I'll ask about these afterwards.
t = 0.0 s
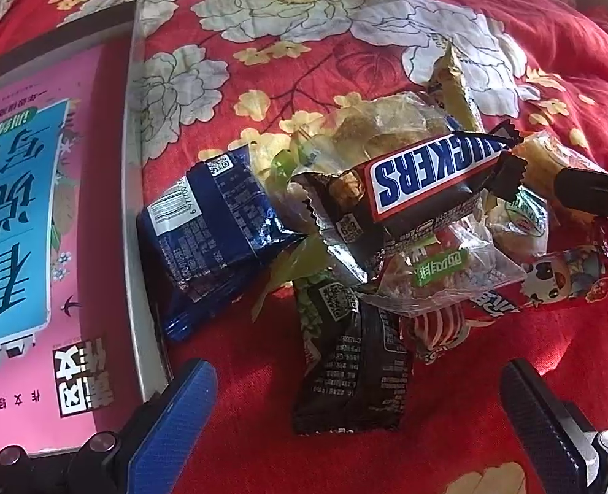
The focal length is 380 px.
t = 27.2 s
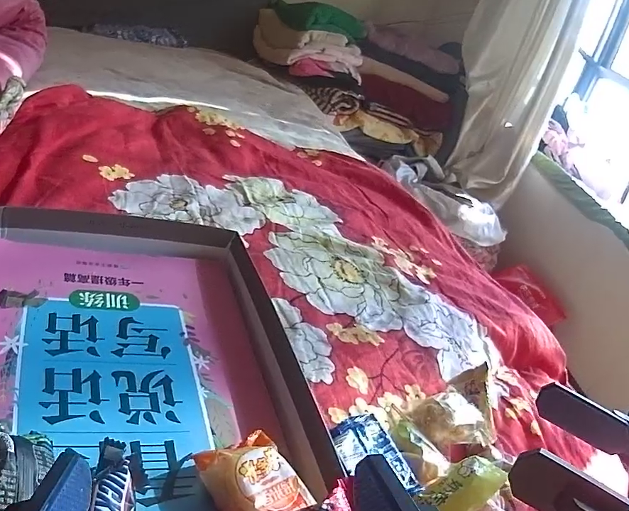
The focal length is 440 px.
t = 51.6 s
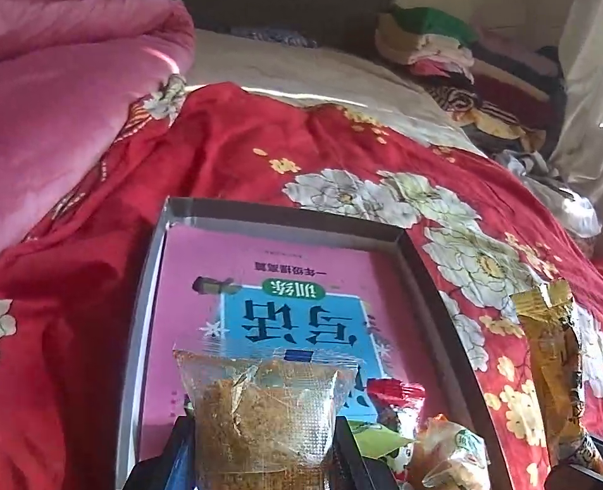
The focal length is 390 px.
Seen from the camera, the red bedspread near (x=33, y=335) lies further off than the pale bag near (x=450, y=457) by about 6 centimetres.
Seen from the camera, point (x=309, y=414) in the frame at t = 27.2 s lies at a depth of 25 centimetres.
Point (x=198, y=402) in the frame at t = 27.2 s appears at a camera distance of 25 centimetres.
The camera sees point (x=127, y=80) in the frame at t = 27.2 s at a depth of 88 centimetres.
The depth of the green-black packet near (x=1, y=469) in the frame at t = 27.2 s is 13 centimetres.
